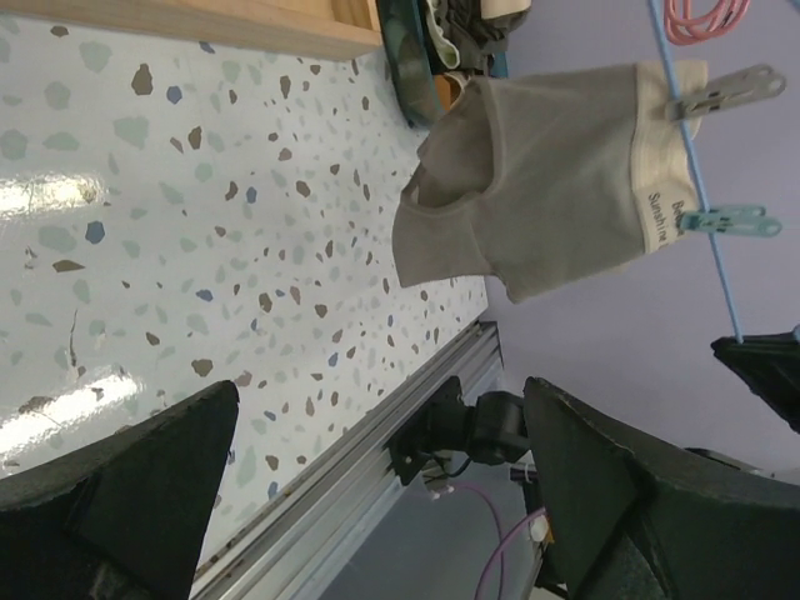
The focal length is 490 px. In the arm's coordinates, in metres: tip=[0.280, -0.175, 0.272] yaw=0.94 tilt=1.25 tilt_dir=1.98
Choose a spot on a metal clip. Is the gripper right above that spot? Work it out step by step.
Metal clip: at (754, 84)
Going straight down, the gripper lands at: (23, 371)
Error right in the image ≈ 0.175 m
Error up in the image ≈ 0.152 m
Image right, in the arm's axes = (cos(yaw), sin(yaw)) = (cos(0.94), sin(0.94)) = (0.590, 0.808)
Image up, in the arm's axes = (-sin(yaw), cos(yaw)) = (-0.808, 0.590)
Move = error right × image right + error up × image up = 0.175 × (0.590, 0.808) + 0.152 × (-0.808, 0.590) = (-0.020, 0.231) m
Goal = tip + move = (0.280, -0.175) + (-0.020, 0.231) = (0.260, 0.056) m
Length of the move = √((-0.020)² + 0.231²) = 0.232 m
Lined up (within 0.02 m)? 0.232 ≥ 0.02, so no
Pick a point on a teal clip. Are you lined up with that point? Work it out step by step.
Teal clip: at (734, 218)
Going straight down, the gripper lands at: (23, 371)
Error right in the image ≈ 0.216 m
Error up in the image ≈ 0.092 m
Image right, in the arm's axes = (cos(yaw), sin(yaw)) = (cos(0.94), sin(0.94)) = (0.590, 0.808)
Image up, in the arm's axes = (-sin(yaw), cos(yaw)) = (-0.808, 0.590)
Move = error right × image right + error up × image up = 0.216 × (0.590, 0.808) + 0.092 × (-0.808, 0.590) = (0.053, 0.229) m
Goal = tip + move = (0.280, -0.175) + (0.053, 0.229) = (0.333, 0.054) m
Length of the move = √(0.053² + 0.229²) = 0.235 m
Lined up (within 0.02 m)? 0.235 ≥ 0.02, so no
